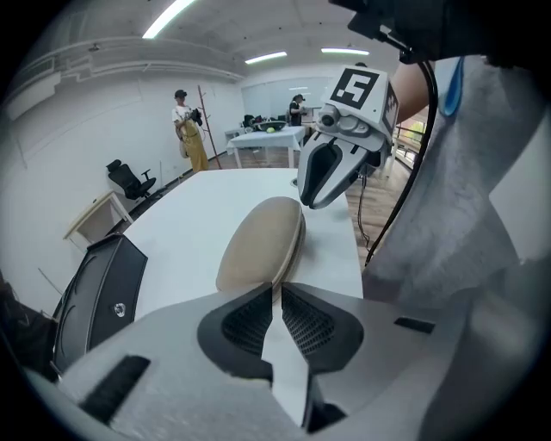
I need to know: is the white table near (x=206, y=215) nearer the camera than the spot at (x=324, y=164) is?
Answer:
no
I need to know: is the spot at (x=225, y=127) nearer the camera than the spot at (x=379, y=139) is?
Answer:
no
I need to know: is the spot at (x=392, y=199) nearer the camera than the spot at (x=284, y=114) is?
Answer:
yes
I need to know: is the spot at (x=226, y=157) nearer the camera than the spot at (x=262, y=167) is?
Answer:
no
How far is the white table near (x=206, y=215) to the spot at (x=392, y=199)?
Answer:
Somewhere around 2.39m.
